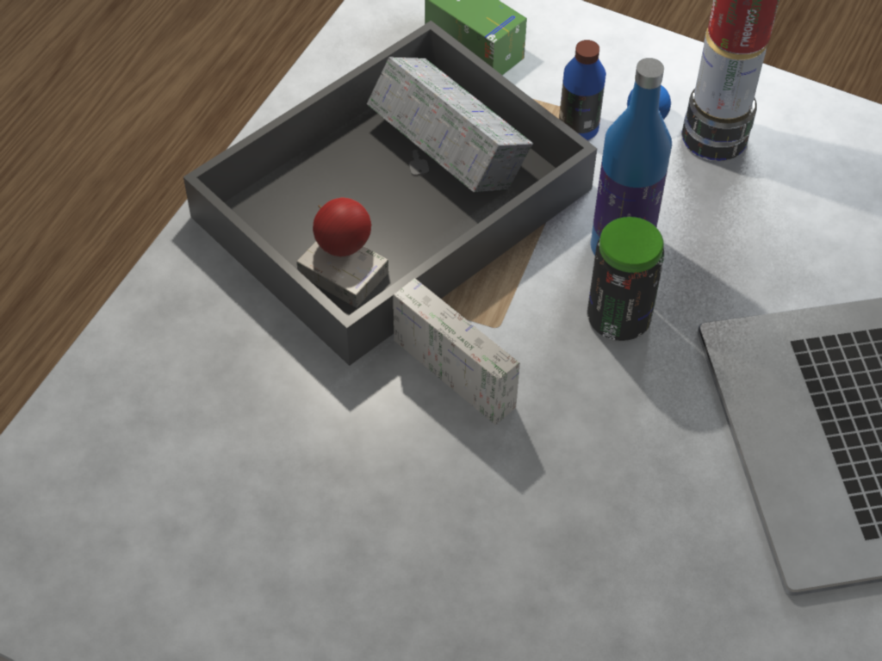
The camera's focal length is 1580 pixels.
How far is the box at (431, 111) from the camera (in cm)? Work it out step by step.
Physical size ≈ 21.2 cm
Edge pixels: (382, 72), (514, 176)
Apparent size = √((514 - 382)² + (176 - 72)²) = 168 px
Depth = focal length · physical size / apparent size = 1580 · 21.2 / 168 = 199.4 cm
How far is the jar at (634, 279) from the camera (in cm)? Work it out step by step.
Physical size ≈ 7.4 cm
Edge pixels: (593, 272), (658, 284)
Apparent size = √((658 - 593)² + (284 - 272)²) = 66 px
Depth = focal length · physical size / apparent size = 1580 · 7.4 / 66 = 177.2 cm
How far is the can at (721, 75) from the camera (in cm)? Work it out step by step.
Physical size ≈ 7.3 cm
Edge pixels: (698, 70), (757, 84)
Apparent size = √((757 - 698)² + (84 - 70)²) = 61 px
Depth = focal length · physical size / apparent size = 1580 · 7.3 / 61 = 189.1 cm
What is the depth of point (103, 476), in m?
1.730
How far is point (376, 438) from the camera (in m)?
1.762
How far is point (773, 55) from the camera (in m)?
3.093
